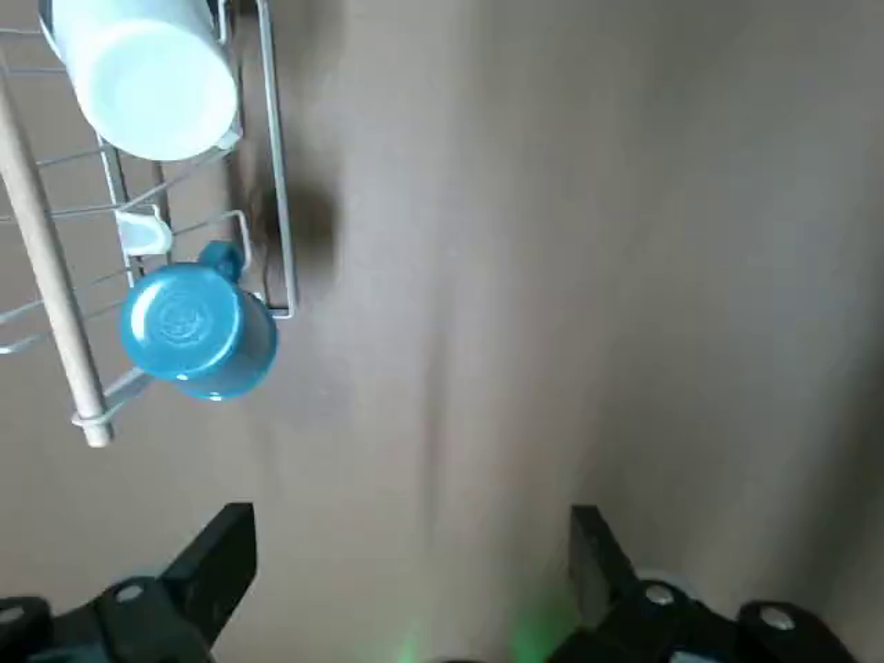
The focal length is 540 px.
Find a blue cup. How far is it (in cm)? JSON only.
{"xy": [198, 332], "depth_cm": 28.4}
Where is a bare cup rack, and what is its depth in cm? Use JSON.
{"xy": [97, 401], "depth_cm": 28.6}
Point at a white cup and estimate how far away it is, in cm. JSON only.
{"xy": [148, 69], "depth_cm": 22.1}
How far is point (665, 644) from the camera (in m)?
0.082
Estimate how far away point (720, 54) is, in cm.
35.1
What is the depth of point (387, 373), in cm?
46.7
